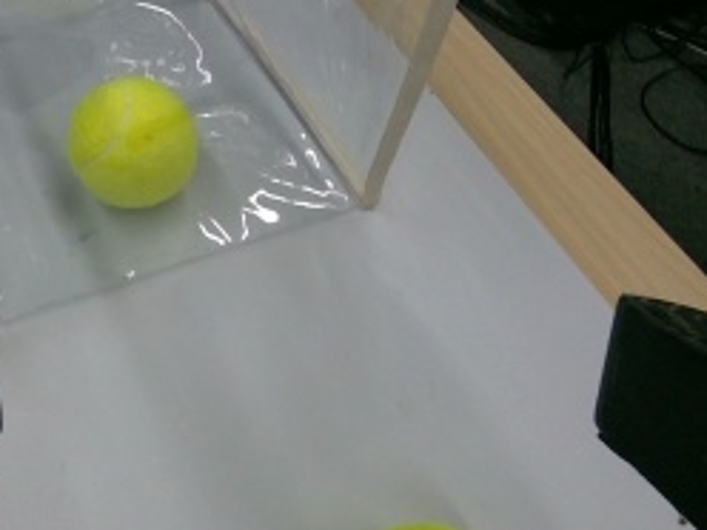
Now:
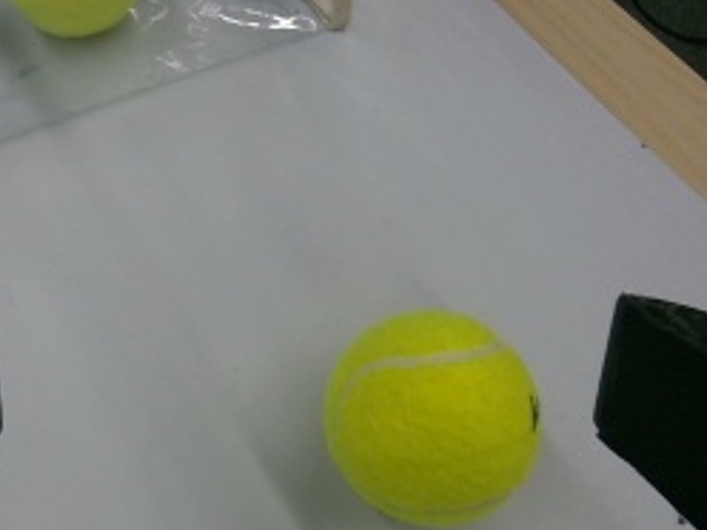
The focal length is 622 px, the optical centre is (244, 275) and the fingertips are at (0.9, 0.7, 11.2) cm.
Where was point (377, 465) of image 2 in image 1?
out of view
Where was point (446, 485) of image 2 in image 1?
out of view
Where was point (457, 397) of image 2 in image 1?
out of view
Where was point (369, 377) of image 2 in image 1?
out of view
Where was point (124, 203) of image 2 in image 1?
[165, 375]
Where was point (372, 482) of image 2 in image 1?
out of view
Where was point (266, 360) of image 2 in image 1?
out of view
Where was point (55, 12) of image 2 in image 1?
[117, 185]
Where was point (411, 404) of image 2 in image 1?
out of view
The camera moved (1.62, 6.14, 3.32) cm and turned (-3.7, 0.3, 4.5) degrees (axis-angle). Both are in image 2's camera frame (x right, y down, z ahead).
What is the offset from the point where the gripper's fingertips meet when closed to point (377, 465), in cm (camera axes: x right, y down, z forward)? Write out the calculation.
Same point in image 1: out of view, so can't triangulate
Estimated depth ~ 17.6 cm
Right of the camera = (x - centre x) * depth / focal length = (377 - 244) * 17.6 / 622 = 3.8 cm
Down from the camera = (y - centre y) * depth / focal length = (465 - 275) * 17.6 / 622 = 5.4 cm
From the fingertips = (right, down, depth) - fingertips = (3.8, 5.4, 17.6) - (0.9, 0.7, 11.2) = (2.9, 4.7, 6.4) cm
Would closing now pinch that exact spot? no
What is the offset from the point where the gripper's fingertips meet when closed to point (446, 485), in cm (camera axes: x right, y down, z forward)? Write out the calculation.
Same point in image 1: out of view, so can't triangulate
Estimated depth ~ 17.0 cm
Right of the camera = (x - centre x) * depth / focal length = (446 - 244) * 17.0 / 622 = 5.5 cm
Down from the camera = (y - centre y) * depth / focal length = (485 - 275) * 17.0 / 622 = 5.7 cm
From the fingertips = (right, down, depth) - fingertips = (5.5, 5.7, 17.0) - (0.9, 0.7, 11.2) = (4.6, 5.0, 5.8) cm
Would closing now pinch that exact spot? no
